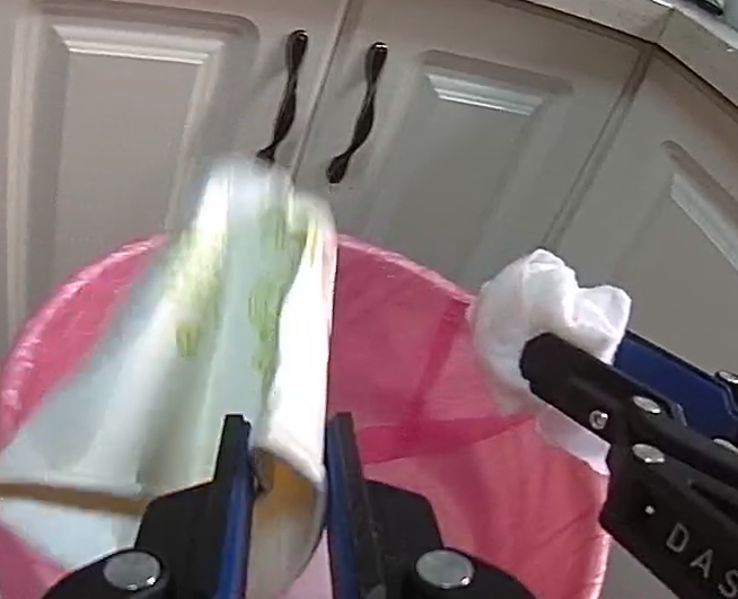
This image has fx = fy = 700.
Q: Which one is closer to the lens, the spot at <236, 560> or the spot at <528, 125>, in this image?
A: the spot at <236, 560>
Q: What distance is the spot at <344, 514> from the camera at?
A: 94 millimetres
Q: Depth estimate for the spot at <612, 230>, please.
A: 649 millimetres
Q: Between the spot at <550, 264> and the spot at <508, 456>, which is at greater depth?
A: the spot at <508, 456>
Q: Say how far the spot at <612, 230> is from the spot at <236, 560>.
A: 627 millimetres
